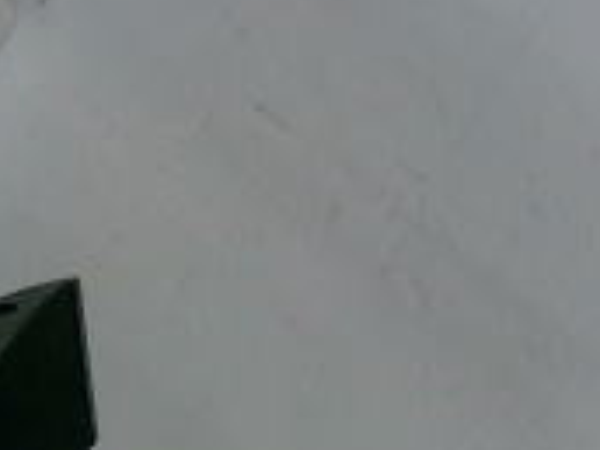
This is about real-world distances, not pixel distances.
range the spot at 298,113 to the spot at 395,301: 7 cm.
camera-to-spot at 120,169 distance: 27 cm.
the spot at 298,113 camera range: 27 cm.
